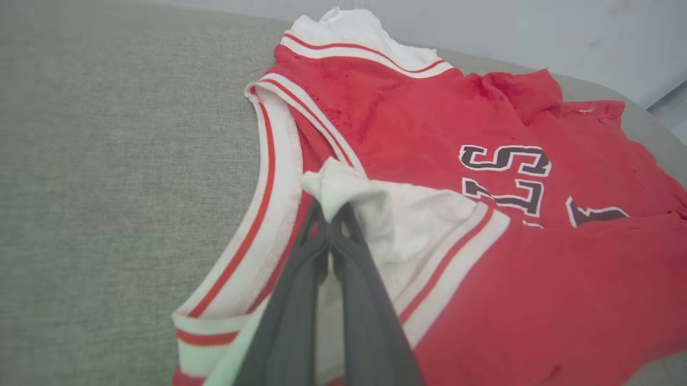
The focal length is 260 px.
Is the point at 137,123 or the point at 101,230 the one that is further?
the point at 137,123

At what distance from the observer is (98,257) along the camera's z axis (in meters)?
0.10

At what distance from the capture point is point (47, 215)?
0.352ft

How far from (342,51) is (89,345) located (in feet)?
0.73

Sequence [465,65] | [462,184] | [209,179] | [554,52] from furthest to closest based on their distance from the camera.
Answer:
[554,52] → [465,65] → [462,184] → [209,179]

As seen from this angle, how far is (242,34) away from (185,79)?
8.7cm

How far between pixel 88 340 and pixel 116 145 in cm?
9.3

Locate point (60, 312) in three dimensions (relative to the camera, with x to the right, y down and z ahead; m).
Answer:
(-0.103, 0.048, 0.090)

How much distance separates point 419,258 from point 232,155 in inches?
4.40

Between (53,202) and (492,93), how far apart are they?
29.9 centimetres

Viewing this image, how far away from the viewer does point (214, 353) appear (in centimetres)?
9.1

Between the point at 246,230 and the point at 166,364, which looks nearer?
the point at 166,364

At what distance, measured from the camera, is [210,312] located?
0.10 meters

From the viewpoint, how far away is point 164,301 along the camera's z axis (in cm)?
10.1

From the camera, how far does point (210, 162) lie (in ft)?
0.46

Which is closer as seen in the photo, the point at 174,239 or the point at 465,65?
the point at 174,239

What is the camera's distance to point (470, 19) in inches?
19.31

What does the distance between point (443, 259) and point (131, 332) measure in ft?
0.41

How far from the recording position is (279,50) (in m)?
0.21

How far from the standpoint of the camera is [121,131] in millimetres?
140

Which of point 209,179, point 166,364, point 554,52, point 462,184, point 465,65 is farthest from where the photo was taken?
point 554,52

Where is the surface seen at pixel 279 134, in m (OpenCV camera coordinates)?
(-0.037, -0.030, 0.160)

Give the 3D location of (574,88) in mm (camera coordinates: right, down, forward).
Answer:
(321, -131, 350)
